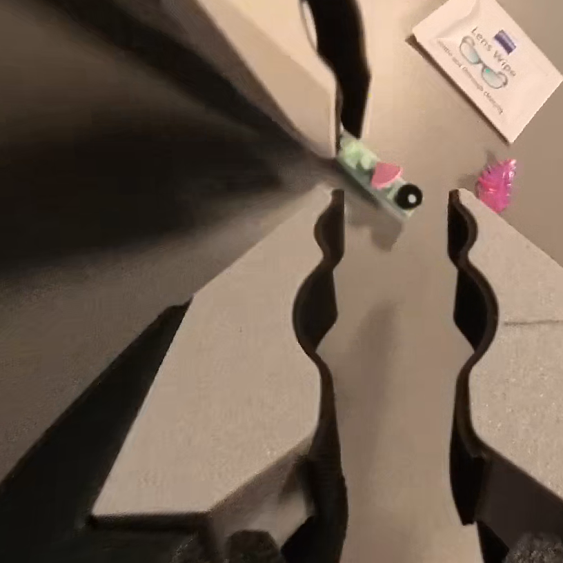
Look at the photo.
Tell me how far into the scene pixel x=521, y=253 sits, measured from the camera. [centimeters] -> about 10.0 centimeters
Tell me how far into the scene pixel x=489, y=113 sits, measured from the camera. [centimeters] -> about 19.0 centimeters
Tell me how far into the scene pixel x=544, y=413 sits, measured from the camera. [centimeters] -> about 7.1 centimeters
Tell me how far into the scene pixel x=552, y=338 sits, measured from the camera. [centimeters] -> about 8.1 centimeters
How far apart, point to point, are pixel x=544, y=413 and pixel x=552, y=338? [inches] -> about 0.6 inches
